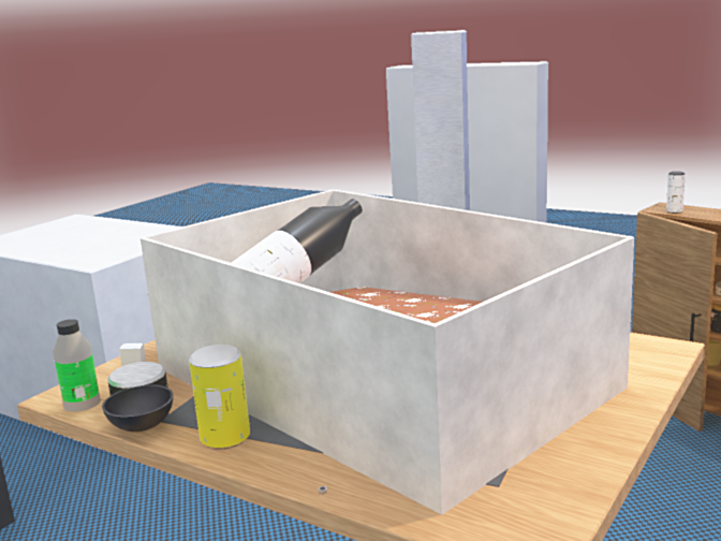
**Tell me the distance from the camera to the spot at pixel x=171, y=339. Measure in m.**
1.23 metres

**Tell me the distance from the camera to the block at x=132, y=353. Measure in m.**
1.30 metres

**Tell me the distance from the camera to the bottle at x=75, y=368. Measure in m.**
1.14 metres

**Tell me the distance from the camera to the bowl at x=138, y=405. Measure in m.**
1.13 metres

